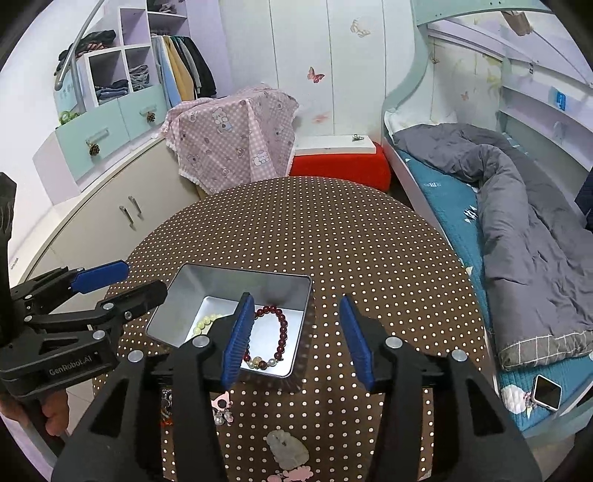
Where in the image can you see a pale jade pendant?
(287, 449)

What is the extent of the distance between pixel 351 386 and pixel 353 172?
1424mm

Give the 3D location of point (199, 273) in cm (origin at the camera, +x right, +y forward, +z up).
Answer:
(-10.4, 23.2, -3.4)

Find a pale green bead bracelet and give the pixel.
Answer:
[206,321]

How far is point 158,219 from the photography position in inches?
37.09

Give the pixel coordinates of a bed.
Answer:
[519,241]

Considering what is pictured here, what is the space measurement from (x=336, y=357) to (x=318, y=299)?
0.073 m

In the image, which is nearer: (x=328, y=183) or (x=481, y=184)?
(x=328, y=183)

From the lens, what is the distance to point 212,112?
904 millimetres

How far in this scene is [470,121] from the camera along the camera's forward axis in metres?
1.255

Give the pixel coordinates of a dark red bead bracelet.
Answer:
[284,326]

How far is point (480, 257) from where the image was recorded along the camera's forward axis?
57.2cm

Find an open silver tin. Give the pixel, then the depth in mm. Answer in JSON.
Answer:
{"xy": [241, 278], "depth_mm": 222}

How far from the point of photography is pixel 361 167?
4.584 ft

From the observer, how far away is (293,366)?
0.141m

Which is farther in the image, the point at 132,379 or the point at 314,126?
the point at 314,126

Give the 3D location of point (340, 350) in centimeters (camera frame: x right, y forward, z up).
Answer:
(4.4, 20.7, -10.7)

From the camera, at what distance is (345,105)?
4.673ft

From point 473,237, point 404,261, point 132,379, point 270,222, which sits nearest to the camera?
point 132,379

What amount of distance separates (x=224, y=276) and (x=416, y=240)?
0.862ft

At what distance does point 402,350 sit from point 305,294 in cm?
15.3

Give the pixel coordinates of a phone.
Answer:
(547, 393)

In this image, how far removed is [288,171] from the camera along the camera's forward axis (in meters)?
1.412
